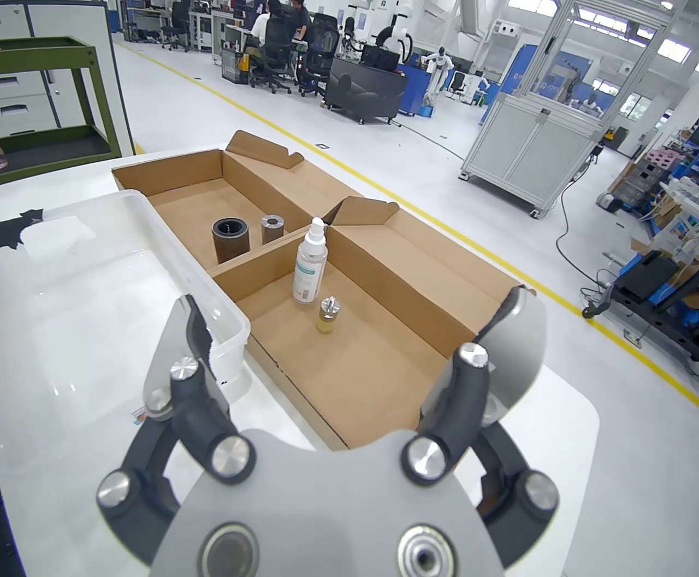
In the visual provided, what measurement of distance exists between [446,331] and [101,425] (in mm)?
420

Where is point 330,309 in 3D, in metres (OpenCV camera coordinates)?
(-0.015, 0.042, 0.351)

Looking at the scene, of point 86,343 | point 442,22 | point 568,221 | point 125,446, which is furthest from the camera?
point 442,22

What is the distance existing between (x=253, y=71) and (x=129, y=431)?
525.1cm

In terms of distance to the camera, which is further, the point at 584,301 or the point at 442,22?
the point at 442,22

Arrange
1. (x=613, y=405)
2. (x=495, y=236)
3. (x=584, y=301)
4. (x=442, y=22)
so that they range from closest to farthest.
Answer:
(x=613, y=405), (x=584, y=301), (x=495, y=236), (x=442, y=22)

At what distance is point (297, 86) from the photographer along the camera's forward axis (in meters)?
4.43

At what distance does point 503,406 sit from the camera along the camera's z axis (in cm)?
8.0

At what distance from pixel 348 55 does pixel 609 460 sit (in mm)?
5015

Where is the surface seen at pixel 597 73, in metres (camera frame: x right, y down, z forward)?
(2.508, -1.999, 2.219)

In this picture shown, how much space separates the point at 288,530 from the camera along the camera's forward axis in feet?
0.15

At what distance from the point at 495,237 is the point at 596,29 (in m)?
2.32

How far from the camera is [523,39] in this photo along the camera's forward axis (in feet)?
17.34

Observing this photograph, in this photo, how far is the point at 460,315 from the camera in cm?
36.9

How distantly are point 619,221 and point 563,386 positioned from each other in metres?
4.63

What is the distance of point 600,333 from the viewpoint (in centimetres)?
154.8

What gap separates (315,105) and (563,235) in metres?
3.68

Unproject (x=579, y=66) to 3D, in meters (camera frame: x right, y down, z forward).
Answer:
(2.316, -2.059, 2.236)

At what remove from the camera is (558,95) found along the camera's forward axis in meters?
2.26

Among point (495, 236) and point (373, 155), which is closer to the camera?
point (495, 236)

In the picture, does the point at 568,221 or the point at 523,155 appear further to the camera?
the point at 568,221

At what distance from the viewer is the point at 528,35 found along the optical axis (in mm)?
5052

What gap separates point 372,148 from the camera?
9.781ft
